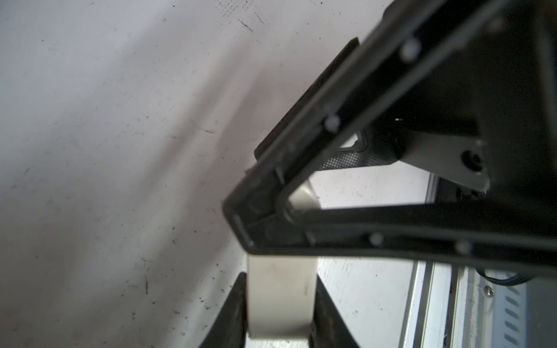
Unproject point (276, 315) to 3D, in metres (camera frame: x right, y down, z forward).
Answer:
(0.000, 0.046, 0.067)

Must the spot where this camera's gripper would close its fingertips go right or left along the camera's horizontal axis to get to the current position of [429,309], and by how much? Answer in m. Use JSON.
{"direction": "right", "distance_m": 0.142}

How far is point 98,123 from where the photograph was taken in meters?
0.161

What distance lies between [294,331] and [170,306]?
0.385ft

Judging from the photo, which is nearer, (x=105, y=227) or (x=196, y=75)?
(x=105, y=227)

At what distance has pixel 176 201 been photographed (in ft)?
0.522

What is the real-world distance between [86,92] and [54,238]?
0.110m

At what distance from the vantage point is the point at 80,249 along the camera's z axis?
0.138 m

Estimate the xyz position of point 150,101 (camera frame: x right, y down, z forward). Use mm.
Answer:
(-114, -57, 175)

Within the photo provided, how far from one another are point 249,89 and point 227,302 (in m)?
0.177

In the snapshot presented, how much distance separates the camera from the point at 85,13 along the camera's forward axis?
0.183 metres

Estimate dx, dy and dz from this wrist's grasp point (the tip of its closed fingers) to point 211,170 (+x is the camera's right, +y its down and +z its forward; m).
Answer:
(-0.057, -0.050, 0.077)

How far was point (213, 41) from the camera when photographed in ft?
0.674

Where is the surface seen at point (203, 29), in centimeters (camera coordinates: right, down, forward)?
(-7.8, -13.8, 20.6)

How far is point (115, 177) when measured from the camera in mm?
154

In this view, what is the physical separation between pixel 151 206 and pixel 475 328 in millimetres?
309

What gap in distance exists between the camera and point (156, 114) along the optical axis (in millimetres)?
173

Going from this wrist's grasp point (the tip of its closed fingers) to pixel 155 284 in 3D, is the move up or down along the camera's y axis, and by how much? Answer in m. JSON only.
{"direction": "down", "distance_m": 0.027}

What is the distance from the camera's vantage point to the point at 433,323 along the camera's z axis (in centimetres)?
18.0

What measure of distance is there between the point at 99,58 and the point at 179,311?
0.695ft

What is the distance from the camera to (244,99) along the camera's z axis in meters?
0.196

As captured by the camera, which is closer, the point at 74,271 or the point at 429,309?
the point at 74,271

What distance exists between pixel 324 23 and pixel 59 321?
1.159 ft

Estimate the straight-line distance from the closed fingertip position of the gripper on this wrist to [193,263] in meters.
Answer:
0.087

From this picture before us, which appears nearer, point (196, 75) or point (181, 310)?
point (181, 310)
